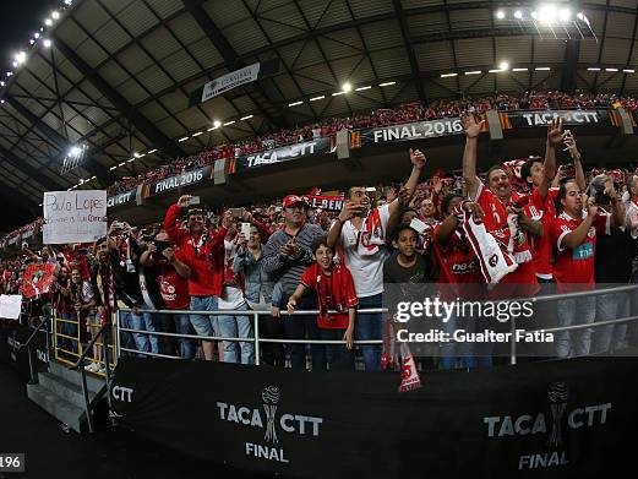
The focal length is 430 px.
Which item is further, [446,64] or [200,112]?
[200,112]

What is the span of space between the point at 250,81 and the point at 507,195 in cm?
1458

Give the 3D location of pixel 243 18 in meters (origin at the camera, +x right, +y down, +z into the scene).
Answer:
(-2.73, -7.92, 15.59)

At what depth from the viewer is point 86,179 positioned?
2944 cm

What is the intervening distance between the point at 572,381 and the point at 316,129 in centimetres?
1599

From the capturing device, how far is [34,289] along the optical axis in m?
8.03

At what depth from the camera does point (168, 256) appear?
177 inches

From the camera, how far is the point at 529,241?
10.6ft

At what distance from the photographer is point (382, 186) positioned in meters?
17.9

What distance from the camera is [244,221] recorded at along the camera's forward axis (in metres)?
4.59

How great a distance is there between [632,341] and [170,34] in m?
17.8

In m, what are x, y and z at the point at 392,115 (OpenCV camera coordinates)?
(2.90, -4.88, 17.17)

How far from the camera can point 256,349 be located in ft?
12.1

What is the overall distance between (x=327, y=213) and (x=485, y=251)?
19.0ft

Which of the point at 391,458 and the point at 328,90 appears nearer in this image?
the point at 391,458

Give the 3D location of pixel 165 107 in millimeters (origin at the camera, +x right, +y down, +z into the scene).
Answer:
(-7204, -6222, 20367)

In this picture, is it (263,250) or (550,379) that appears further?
(263,250)

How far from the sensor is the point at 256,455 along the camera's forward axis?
354 cm

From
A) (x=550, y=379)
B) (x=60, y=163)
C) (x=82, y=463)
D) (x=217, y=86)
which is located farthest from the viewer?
(x=60, y=163)

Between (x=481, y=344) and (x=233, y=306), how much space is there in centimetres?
254

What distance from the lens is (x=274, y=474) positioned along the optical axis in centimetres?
344

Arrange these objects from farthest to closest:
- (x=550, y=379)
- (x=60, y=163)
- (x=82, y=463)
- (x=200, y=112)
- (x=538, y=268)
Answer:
(x=60, y=163) > (x=200, y=112) > (x=82, y=463) > (x=538, y=268) > (x=550, y=379)

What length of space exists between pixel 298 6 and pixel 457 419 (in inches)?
612
